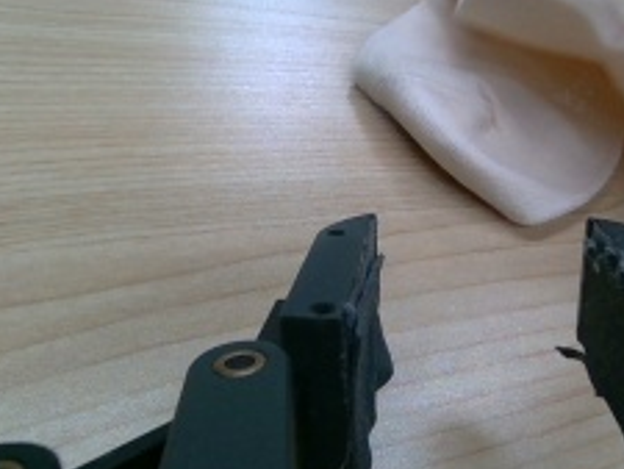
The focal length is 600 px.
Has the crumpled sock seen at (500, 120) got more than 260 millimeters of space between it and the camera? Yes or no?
No.
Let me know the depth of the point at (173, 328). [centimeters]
About 12.0 centimeters.
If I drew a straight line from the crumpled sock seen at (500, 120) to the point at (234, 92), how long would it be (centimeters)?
About 7.3 centimeters.
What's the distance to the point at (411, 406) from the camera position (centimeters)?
About 11.5 centimeters.
